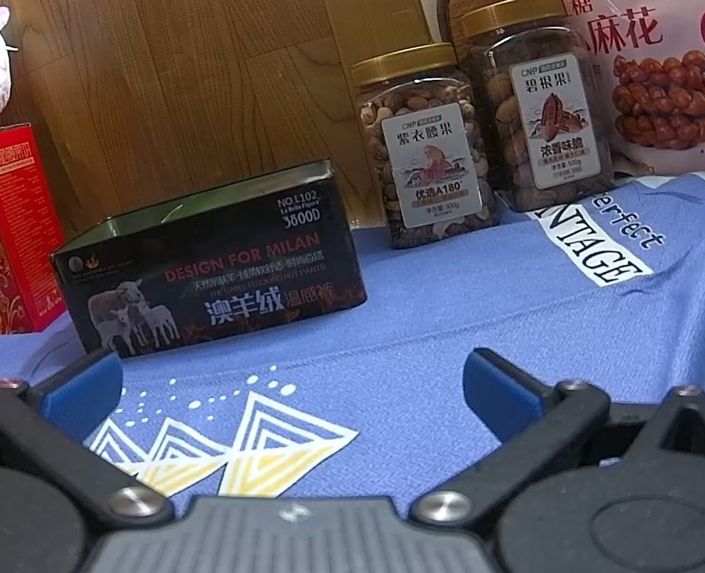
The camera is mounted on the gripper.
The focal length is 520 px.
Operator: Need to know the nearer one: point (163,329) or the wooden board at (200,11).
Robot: point (163,329)
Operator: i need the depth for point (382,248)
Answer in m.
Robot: approx. 0.416 metres
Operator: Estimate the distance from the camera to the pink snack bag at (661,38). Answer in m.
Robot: approx. 0.315 metres
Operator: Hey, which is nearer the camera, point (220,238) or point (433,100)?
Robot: point (220,238)
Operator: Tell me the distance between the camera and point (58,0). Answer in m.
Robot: approx. 0.407 metres
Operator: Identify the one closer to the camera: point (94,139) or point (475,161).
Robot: point (475,161)
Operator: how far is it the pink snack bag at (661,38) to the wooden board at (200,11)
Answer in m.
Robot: approx. 0.403 metres
